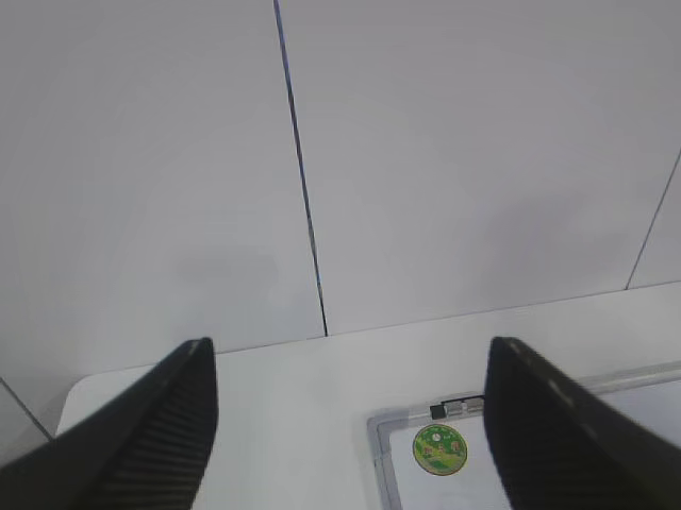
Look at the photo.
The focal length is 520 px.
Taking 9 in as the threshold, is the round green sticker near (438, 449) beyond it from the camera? Yes.
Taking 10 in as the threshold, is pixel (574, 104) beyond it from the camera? Yes.
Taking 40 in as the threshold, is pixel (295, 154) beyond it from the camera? No.
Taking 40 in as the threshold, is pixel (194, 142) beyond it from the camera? No.
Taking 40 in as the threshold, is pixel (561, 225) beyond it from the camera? No.
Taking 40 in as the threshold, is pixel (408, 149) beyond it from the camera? No.
